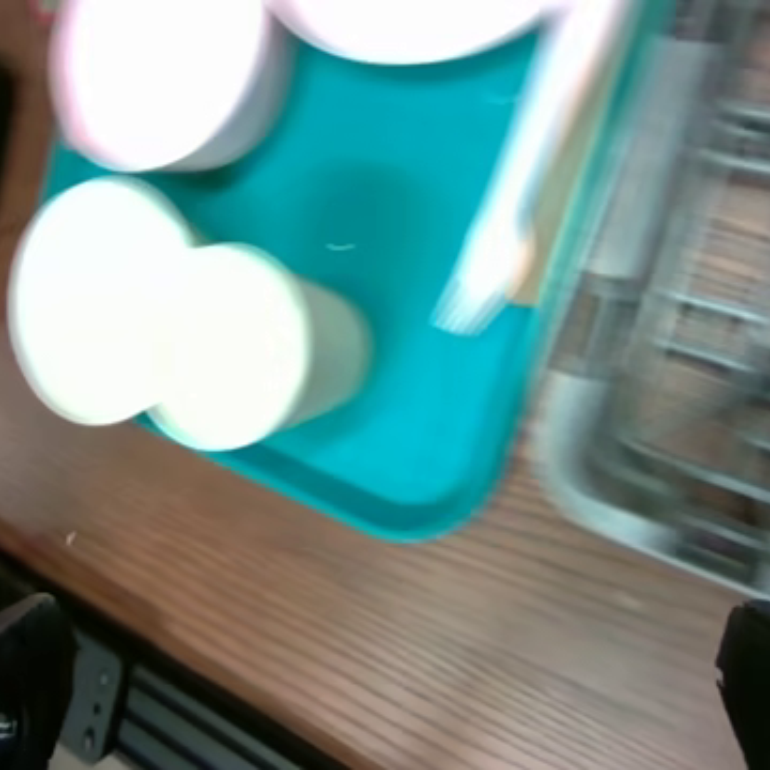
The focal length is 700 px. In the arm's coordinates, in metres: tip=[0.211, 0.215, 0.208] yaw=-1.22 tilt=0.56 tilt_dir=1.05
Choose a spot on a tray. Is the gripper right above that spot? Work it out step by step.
Tray: at (351, 195)
Going straight down, the gripper lands at: (545, 502)
Gap right in the image ≈ -0.111 m
Gap up in the image ≈ 0.122 m
Image right, in the arm's axes = (cos(yaw), sin(yaw)) = (cos(-1.22), sin(-1.22)) = (0.344, -0.939)
Image up, in the arm's axes = (-sin(yaw), cos(yaw)) = (0.939, 0.344)
Move = gap right × image right + gap up × image up = -0.111 × (0.344, -0.939) + 0.122 × (0.939, 0.344) = (0.076, 0.146) m
Goal = tip + move = (0.211, 0.215) + (0.076, 0.146) = (0.287, 0.361) m
Length of the move = √(0.076² + 0.146²) = 0.165 m
Lined up (within 0.02 m)? 0.165 ≥ 0.02, so no
